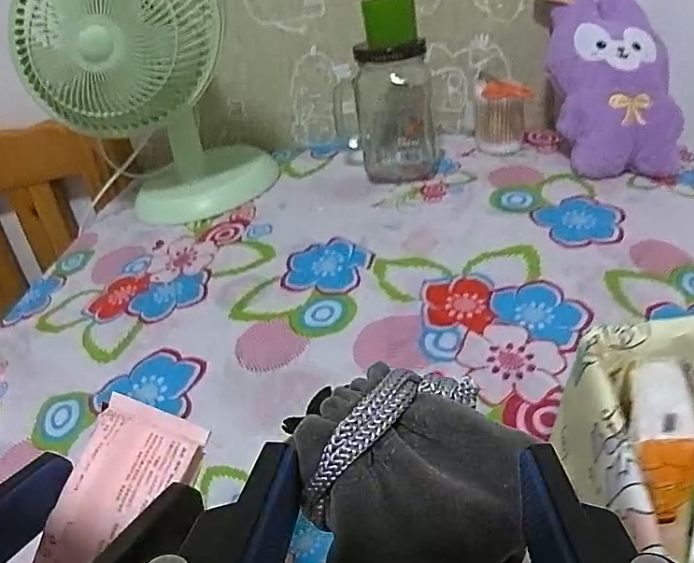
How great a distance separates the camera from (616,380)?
0.670 feet

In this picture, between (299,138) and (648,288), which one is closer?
(648,288)

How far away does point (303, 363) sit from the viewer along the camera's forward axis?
1.223ft

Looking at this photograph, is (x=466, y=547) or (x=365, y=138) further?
(x=365, y=138)

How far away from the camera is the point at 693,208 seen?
46.1cm

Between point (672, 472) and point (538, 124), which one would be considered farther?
point (538, 124)

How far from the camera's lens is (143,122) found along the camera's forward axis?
0.52 metres

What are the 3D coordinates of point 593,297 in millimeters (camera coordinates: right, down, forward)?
(172, 10, 378)

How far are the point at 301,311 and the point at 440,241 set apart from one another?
5.28 inches

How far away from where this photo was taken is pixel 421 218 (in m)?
0.51

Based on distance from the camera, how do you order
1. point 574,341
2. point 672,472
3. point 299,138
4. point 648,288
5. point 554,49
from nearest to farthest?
point 672,472 → point 574,341 → point 648,288 → point 554,49 → point 299,138

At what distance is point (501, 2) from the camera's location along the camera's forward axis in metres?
0.59

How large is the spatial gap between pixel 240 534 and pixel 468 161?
0.56 m

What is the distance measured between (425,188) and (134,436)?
0.45m

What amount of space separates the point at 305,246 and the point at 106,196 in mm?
394

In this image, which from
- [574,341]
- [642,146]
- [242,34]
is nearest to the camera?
[574,341]

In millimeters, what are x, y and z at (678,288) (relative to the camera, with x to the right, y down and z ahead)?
(240, 3, 369)

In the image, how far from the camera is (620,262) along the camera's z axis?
407mm

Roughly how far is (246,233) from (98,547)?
423mm

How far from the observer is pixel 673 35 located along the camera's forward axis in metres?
0.57

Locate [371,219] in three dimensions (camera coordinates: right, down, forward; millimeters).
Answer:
(22, -56, 522)

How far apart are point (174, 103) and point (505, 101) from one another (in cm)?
33.2

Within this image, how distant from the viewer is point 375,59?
51.2cm
